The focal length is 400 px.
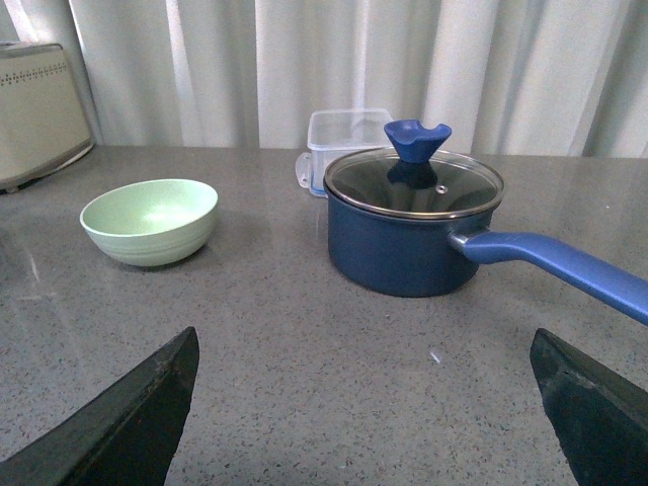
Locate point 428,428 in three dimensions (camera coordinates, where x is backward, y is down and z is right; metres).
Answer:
(-0.259, 0.117, 0.067)

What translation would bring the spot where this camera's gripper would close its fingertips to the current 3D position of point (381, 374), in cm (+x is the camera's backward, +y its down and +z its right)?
(-19.7, 7.1, 3.4)

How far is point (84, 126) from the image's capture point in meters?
0.73

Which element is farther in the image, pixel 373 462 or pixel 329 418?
pixel 329 418

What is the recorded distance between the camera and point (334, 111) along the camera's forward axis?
2.321ft

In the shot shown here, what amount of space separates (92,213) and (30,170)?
0.981 feet

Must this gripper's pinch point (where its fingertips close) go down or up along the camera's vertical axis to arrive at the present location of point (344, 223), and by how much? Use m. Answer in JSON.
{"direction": "up", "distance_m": 0.045}

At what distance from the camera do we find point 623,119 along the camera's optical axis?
70.3cm

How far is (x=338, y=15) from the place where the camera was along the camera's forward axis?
0.65m

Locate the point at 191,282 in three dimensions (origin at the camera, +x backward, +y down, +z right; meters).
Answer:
(-0.394, 0.034, -0.130)

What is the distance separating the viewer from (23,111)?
1.964 feet

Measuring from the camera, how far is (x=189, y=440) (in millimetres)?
252

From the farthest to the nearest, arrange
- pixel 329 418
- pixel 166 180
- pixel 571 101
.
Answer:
pixel 571 101 → pixel 166 180 → pixel 329 418

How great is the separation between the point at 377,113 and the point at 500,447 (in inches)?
22.83

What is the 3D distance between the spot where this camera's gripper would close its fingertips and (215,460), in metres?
0.19

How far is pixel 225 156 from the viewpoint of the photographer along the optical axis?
0.72 m

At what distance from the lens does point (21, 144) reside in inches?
23.44

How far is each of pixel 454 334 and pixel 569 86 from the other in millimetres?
571

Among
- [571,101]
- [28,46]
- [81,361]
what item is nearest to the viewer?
[81,361]

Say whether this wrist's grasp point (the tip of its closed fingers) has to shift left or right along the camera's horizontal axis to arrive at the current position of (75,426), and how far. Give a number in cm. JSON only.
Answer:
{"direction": "left", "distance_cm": 4.9}

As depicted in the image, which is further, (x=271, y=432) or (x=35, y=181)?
(x=35, y=181)

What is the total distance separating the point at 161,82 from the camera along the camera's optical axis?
731 millimetres

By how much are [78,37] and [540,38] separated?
77.5 centimetres

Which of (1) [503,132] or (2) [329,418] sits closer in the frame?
(2) [329,418]

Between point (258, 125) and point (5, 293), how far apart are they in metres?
0.50

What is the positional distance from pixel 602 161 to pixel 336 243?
0.58 metres

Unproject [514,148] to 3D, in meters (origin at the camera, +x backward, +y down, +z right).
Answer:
(-0.736, -0.183, 0.350)
